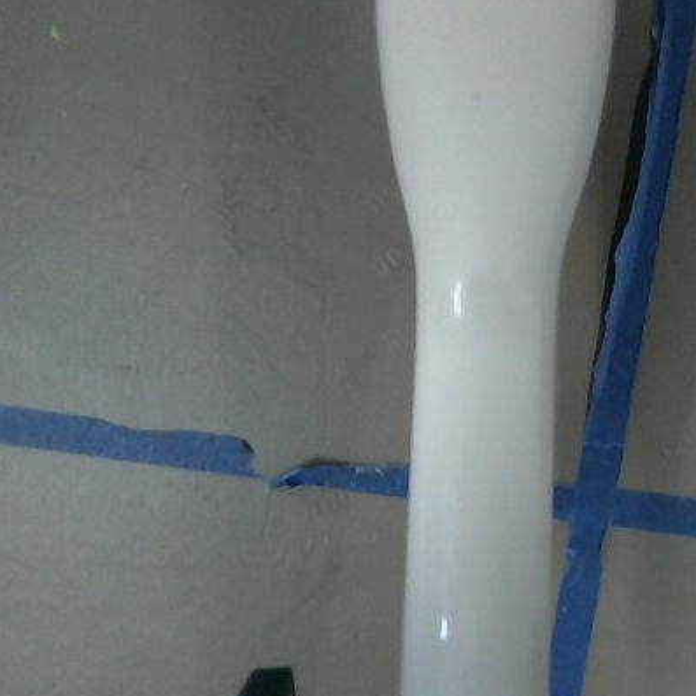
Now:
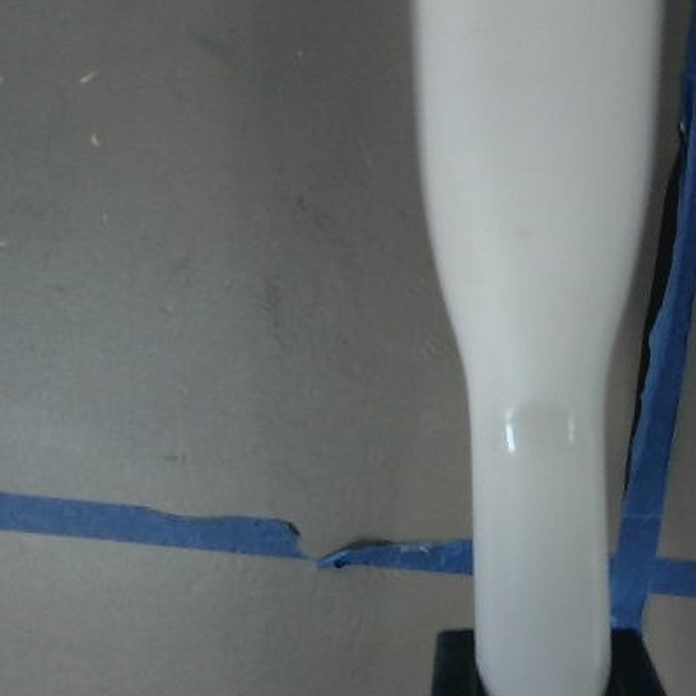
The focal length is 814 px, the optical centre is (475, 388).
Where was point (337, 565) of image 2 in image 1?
[290, 485]
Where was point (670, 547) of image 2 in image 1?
[632, 478]
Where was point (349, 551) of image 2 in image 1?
[303, 470]
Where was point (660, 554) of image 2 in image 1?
[621, 485]
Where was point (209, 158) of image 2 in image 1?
[169, 55]
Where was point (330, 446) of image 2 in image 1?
[286, 360]
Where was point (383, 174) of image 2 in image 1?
[345, 76]
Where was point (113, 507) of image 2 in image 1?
[65, 417]
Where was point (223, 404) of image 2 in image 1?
[179, 312]
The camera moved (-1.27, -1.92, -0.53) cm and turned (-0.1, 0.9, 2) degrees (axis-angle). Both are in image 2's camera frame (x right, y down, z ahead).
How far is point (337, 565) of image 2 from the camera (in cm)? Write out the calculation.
In image 1: (290, 485)
Lens distortion: small
With the camera's turn undone = (290, 485) rotated by (0.1, -0.9, -2) degrees = (280, 491)
Disparity in y = 491 − 565 = -74 px
Pixels from centre = 491 − 388 = 103 px
Depth = (focal length × move down − pixels from centre × move ahead) / disparity = (814 × (-1.92) − 103 × (-0.53)) / (-74) = (-1562.88 − (-54.59)) / (-74) = -1508.29 / (-74) = 20.4 cm
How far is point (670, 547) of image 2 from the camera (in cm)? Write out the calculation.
In image 1: (632, 478)
Lens distortion: small
With the camera's turn undone = (632, 478) rotated by (0.1, -0.9, -2) degrees = (622, 471)
Disparity in y = 471 − 547 = -76 px
Pixels from centre = 471 − 388 = 83 px
Depth = (focal length × move down − pixels from centre × move ahead) / disparity = (814 × (-1.92) − 83 × (-0.53)) / (-76) = (-1562.88 − (-43.99)) / (-76) = -1518.89 / (-76) = 20.0 cm
